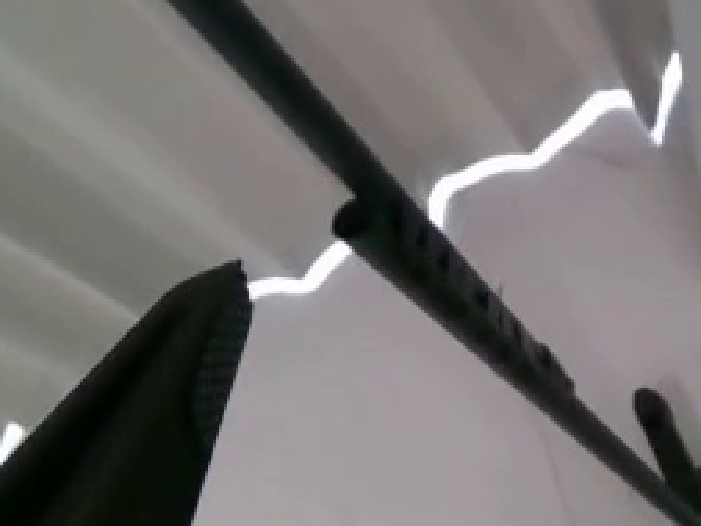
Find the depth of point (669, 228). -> It's 120 centimeters away.
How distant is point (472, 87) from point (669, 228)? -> Around 34 centimeters.
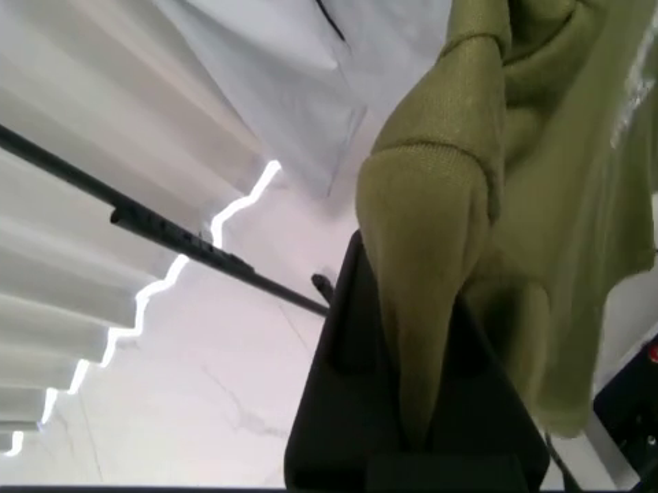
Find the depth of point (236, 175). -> It's 150 centimeters away.
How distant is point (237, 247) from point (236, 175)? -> Around 24 centimeters.
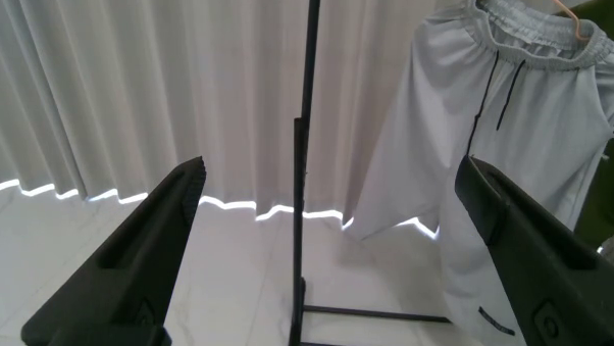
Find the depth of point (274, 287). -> It's 127 centimeters away.
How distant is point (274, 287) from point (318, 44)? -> Around 95 centimeters.
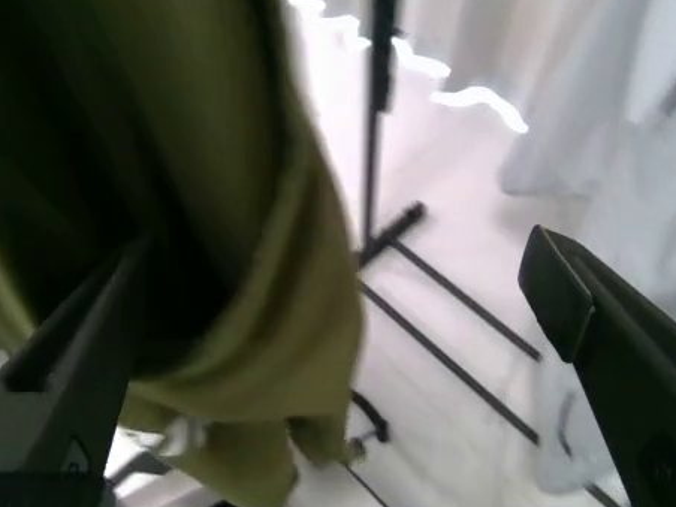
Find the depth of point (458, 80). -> It's 144 centimeters away.
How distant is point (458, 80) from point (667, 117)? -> Around 106 centimeters.
